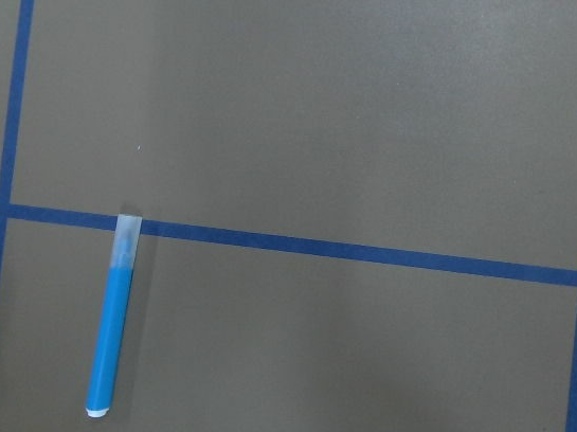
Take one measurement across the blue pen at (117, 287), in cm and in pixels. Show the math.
Actual size ≈ 13.1 cm
Edges: (96, 416), (130, 216)
Size in the image = √((130 − 96)² + (416 − 216)²) = 203 px
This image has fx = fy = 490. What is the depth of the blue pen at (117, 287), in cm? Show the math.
Depth = focal length × actual size / size in the image = 490 × 13.1 / 203 = 31.6 cm
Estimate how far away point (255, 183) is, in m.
0.33
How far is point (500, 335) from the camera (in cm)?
30.7
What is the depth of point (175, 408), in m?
0.32
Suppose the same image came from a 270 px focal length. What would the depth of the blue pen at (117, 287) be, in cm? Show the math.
Depth = focal length × actual size / size in the image = 270 × 13.1 / 203 = 17.4 cm
